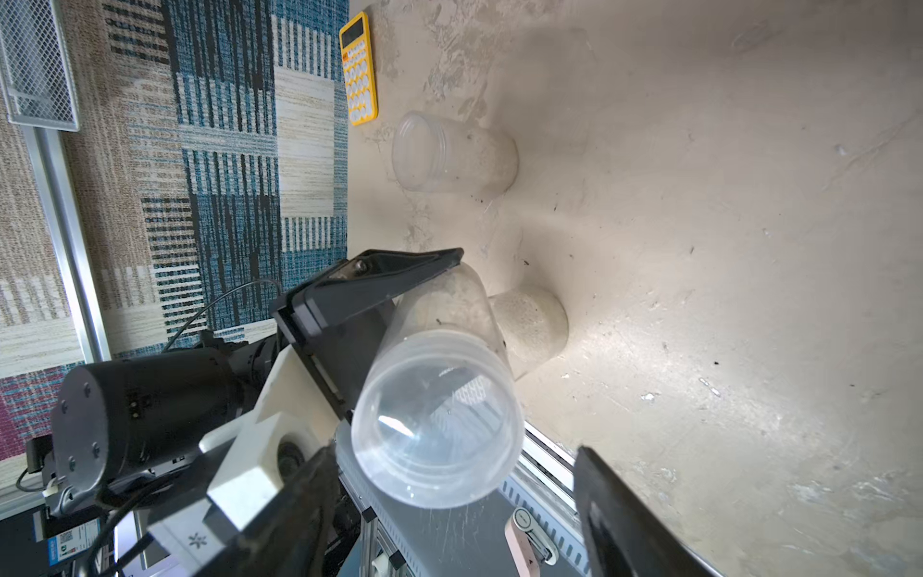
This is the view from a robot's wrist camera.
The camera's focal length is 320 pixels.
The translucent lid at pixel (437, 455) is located 11 mm from the end effector's fingertips.
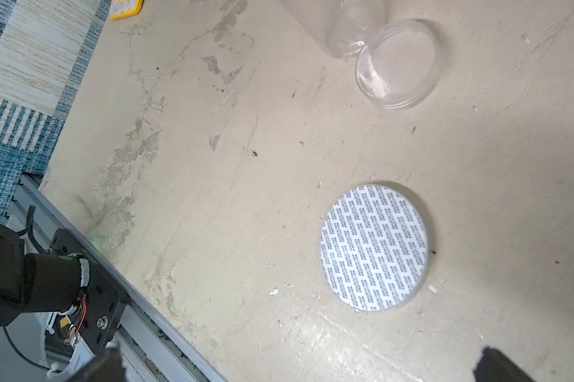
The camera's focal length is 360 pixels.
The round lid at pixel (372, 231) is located 175 mm from the end effector's fingertips.
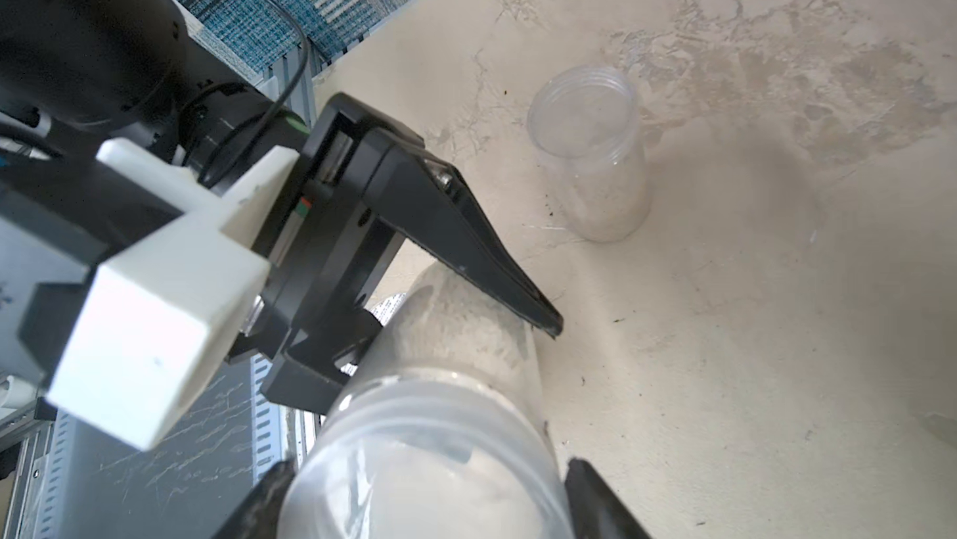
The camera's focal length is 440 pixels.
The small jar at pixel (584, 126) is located 223 mm from the end effector's fingertips.
